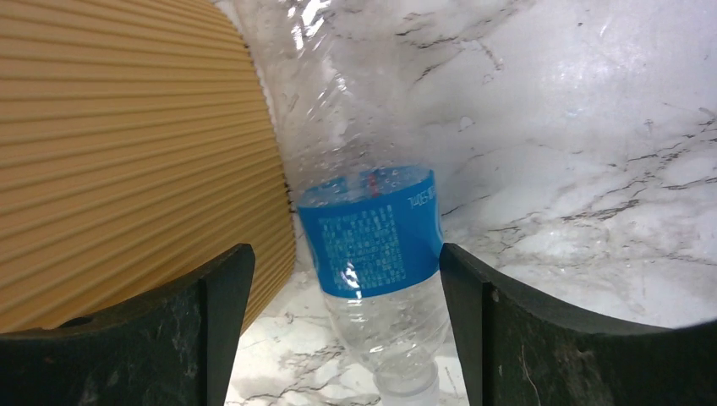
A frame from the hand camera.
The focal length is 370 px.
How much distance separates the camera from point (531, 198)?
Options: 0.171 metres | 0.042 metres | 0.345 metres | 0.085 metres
0.171 metres
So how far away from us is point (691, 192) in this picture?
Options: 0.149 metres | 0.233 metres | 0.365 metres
0.149 metres
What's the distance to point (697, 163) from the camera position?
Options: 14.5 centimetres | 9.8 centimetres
14.5 centimetres
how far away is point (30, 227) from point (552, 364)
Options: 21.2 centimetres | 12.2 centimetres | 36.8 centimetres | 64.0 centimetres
12.2 centimetres
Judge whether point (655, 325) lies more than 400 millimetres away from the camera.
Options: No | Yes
No
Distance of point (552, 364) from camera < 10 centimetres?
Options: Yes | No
Yes
